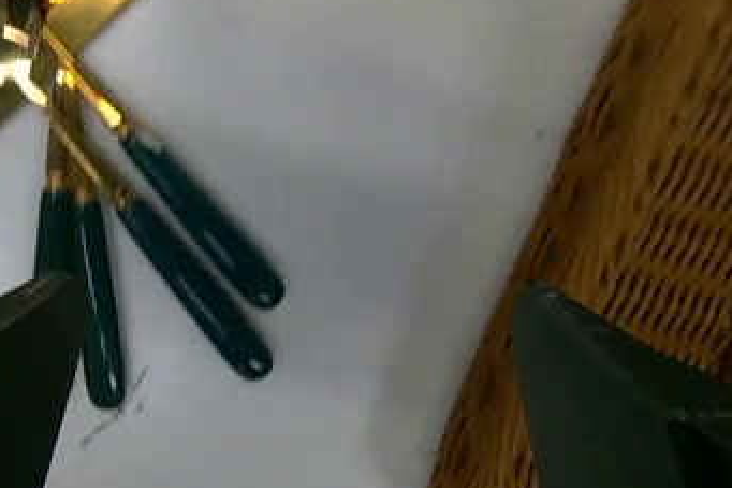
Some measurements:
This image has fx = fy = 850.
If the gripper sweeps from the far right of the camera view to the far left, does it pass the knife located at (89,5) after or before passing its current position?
after
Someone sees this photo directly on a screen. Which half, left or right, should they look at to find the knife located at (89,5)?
left
